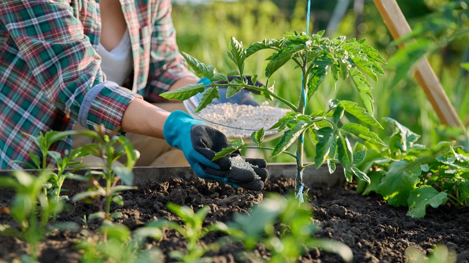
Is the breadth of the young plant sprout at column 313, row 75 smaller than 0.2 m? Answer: no
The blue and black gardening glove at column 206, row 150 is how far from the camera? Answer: I'd say 48.9 in.
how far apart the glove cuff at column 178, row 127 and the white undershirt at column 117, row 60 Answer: Roughly 14.0 in in a straight line.
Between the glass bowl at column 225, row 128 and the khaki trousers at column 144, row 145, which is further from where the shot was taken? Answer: The khaki trousers lies farther out.
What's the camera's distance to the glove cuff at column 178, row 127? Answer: Somewhere near 51.8 in.
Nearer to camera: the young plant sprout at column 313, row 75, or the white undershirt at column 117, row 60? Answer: I'd say the young plant sprout.
